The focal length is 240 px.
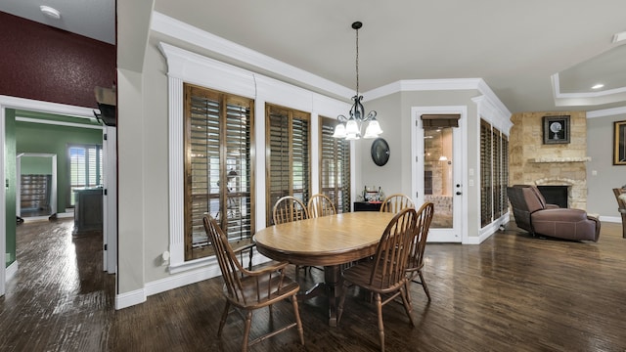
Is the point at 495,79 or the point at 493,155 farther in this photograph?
the point at 493,155

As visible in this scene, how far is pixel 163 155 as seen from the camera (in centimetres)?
252

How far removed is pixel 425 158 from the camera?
4.26m

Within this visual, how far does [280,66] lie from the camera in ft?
11.3

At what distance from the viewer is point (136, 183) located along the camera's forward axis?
2.30m

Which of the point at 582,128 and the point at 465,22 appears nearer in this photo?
the point at 465,22

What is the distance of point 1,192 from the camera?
8.04ft

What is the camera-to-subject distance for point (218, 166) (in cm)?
285

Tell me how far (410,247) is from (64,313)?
3.02 meters

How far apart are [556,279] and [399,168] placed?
91.7 inches

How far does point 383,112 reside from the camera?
4.46 metres

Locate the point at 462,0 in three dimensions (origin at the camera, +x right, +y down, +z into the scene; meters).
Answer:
(1.38, -1.63, 2.26)

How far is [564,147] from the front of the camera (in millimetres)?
6195

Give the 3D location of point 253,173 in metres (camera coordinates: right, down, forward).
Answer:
(-0.77, -0.03, 3.17)

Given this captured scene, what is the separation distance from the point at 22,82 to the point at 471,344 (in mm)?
4697

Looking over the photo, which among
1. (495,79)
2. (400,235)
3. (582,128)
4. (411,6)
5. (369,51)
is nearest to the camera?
(400,235)

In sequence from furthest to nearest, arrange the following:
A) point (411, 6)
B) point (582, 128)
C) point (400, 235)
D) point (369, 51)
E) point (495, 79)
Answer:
point (582, 128), point (495, 79), point (369, 51), point (411, 6), point (400, 235)

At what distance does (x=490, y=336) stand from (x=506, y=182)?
18.8ft

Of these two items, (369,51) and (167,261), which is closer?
(167,261)

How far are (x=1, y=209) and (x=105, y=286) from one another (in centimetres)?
124

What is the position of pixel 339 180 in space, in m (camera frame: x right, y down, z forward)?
(0.49, 0.08, 4.42)

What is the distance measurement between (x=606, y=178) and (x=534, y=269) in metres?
5.44

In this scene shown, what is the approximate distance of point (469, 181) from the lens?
166 inches
